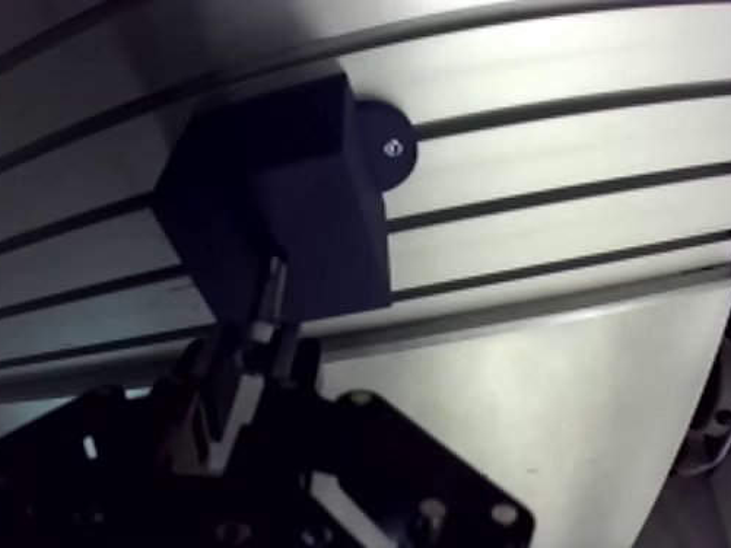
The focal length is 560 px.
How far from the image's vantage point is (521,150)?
25.6cm

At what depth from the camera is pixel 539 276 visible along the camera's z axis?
312 millimetres

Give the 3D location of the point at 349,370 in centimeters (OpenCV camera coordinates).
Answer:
(-1.0, 6.1, 35.0)

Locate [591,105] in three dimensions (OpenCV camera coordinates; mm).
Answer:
(107, -81, 242)

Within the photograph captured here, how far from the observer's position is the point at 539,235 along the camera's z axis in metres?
0.291

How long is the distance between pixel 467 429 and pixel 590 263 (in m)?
0.162

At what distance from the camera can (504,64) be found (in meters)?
0.227

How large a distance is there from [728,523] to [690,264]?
2.525m

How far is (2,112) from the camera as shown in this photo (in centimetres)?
23.3

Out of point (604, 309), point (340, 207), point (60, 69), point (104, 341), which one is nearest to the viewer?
point (340, 207)

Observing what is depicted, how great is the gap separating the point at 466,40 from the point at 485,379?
0.728 ft

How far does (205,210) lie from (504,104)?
13.9 cm

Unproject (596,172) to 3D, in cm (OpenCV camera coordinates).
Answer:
(11.7, -5.2, 26.3)

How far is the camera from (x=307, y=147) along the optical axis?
188 mm

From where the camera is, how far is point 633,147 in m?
0.253

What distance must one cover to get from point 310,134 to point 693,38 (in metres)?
0.183

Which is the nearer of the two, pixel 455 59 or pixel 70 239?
pixel 455 59

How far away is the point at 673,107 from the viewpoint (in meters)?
0.236

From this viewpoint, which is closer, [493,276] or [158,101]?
[158,101]

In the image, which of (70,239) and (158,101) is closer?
(158,101)

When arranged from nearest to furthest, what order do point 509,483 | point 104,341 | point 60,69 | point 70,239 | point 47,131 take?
point 60,69 < point 47,131 < point 70,239 < point 104,341 < point 509,483

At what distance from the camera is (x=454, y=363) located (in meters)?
0.348

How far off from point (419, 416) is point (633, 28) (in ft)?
0.938
